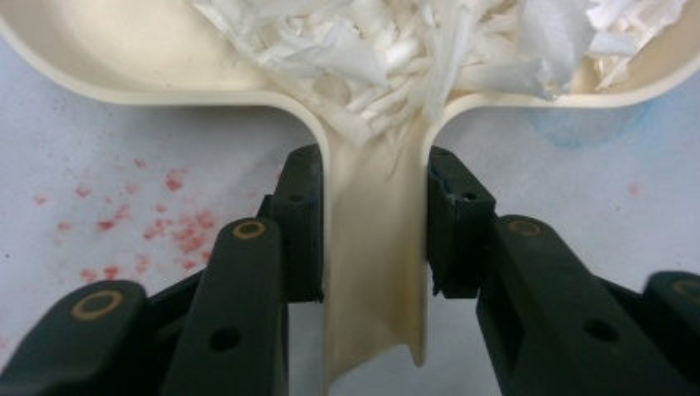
<question>Find the depth of the spot at (x=613, y=122). Roughly is fine.</question>
<answer>Approximately 11 cm</answer>
<question>Judging from the image, how far is the spot at (x=30, y=23) from the spot at (x=89, y=278)? Roughly is fine.</question>
<answer>Approximately 7 cm</answer>
<question>Tell me if the spot at (x=669, y=45) is beyond 7 cm from the camera. Reply YES or NO.</question>
<answer>YES</answer>
<question>need distance the spot at (x=377, y=212) to the spot at (x=613, y=122)
Roughly is fine.</question>
<answer>Approximately 8 cm</answer>
<question>Q: distance between the spot at (x=352, y=187) and the spot at (x=669, y=45)? Roughly is fine.</question>
<answer>Approximately 9 cm</answer>
